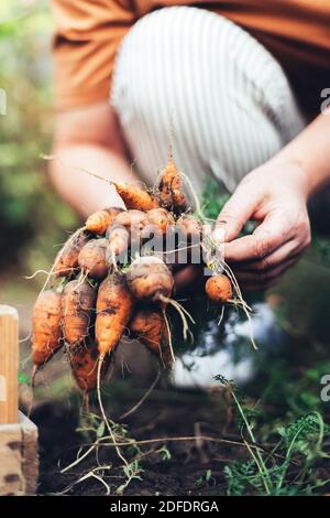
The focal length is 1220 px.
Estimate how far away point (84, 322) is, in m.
1.366
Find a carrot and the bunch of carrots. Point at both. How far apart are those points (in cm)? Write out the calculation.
Carrot: pixel (112, 312), depth ≈ 132.8 cm
Bunch of carrots: pixel (120, 281), depth ≈ 133.2 cm
Offset across the image ≈ 3.4 cm
Depth offset = 133.2 - 132.8 = 0.4 cm
Distance = √(offset across the image² + depth offset²) = √(3.4² + 0.4²) = 3.4 cm
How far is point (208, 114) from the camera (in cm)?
171.4
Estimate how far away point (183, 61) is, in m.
1.707
